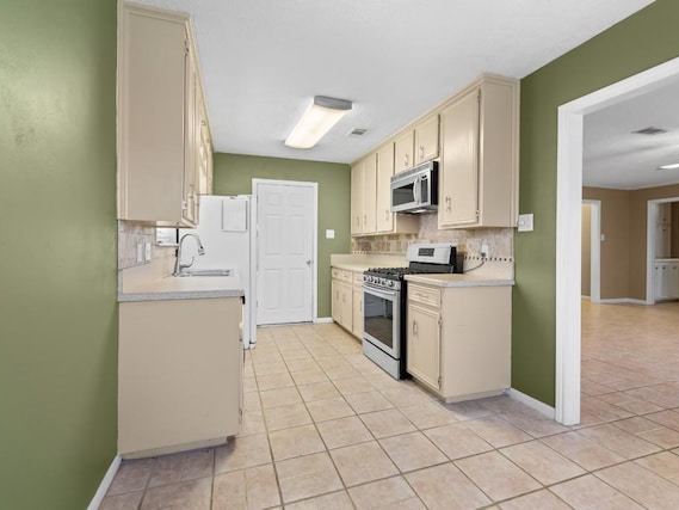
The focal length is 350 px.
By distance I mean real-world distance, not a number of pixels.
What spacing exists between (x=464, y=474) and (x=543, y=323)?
4.07 feet

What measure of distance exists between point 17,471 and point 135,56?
1959mm

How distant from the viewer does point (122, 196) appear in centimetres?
187

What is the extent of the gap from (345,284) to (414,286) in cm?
180

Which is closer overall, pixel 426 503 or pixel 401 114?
pixel 426 503

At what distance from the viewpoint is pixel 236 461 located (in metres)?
1.87

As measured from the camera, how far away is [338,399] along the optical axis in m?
2.63

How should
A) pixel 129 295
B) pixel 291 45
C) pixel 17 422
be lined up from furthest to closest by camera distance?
pixel 291 45, pixel 129 295, pixel 17 422

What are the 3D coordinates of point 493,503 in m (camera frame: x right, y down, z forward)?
(0.69, 1.12, 1.58)

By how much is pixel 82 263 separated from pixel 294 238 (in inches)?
147

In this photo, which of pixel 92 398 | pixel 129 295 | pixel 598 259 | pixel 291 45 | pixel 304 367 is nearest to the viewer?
pixel 92 398

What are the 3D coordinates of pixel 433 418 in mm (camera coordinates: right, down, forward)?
(637, 1108, 2366)

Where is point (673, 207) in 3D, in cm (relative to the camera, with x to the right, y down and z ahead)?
(749, -107, 794)

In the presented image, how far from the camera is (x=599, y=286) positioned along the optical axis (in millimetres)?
7338

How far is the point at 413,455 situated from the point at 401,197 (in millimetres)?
2521

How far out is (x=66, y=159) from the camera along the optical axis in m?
1.23

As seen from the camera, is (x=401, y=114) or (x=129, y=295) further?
(x=401, y=114)

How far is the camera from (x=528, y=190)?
103 inches

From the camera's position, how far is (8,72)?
0.90 meters

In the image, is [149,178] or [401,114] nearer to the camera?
[149,178]

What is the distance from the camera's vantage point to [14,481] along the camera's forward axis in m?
0.92

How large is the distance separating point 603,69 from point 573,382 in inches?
77.6

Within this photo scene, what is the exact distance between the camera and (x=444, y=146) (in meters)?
3.07
